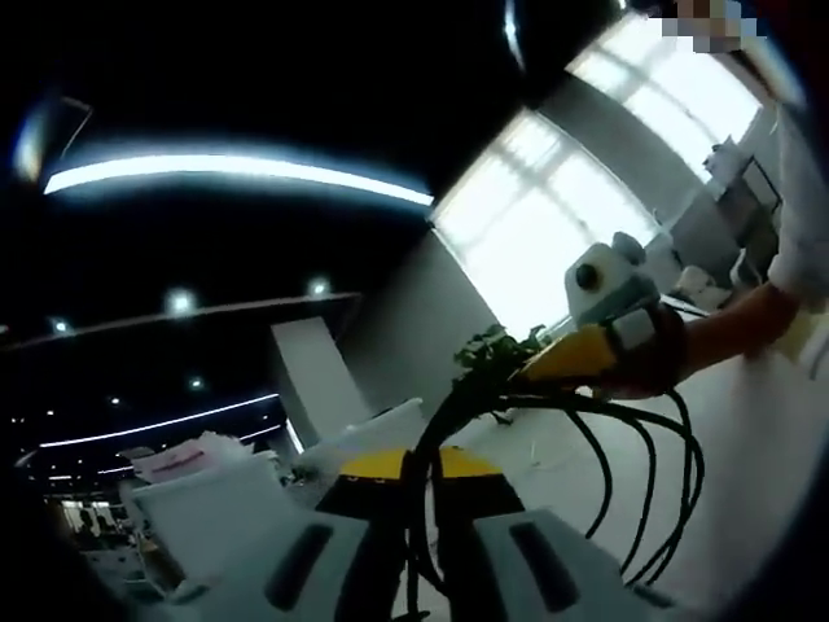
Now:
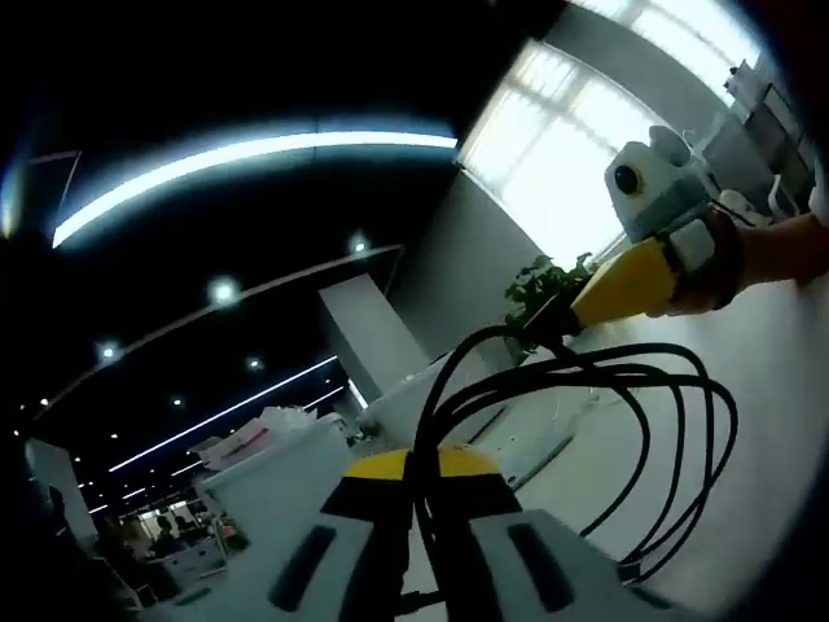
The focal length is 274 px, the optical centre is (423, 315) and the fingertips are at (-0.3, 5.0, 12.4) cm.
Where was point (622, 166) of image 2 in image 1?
[584, 265]
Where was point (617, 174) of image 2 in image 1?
[578, 272]
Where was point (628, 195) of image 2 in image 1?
[586, 290]
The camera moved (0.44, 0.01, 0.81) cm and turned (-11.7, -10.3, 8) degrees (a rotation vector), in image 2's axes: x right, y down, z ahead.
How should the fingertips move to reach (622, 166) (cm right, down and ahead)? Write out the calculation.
In image 1: (584, 265)
Lens distortion: too large to triangulate
Depth by eye ≈ 13.5 cm
Right of the camera ≈ 14.3 cm
Down from the camera ≈ -10.7 cm
From the fingertips = (right, down, depth) − fingertips = (14.3, -10.7, 13.5) − (-0.3, 5.0, 12.4) = (14.6, -15.7, 1.1) cm
If I closed now, would that point be between the fingertips? no
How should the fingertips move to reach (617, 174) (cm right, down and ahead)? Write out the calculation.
In image 1: (578, 272)
Lens distortion: too large to triangulate
Depth by eye ≈ 14.3 cm
Right of the camera ≈ 14.3 cm
Down from the camera ≈ -10.4 cm
From the fingertips = (right, down, depth) − fingertips = (14.3, -10.4, 14.3) − (-0.3, 5.0, 12.4) = (14.6, -15.4, 1.9) cm
If I closed now, would that point be between the fingertips? no
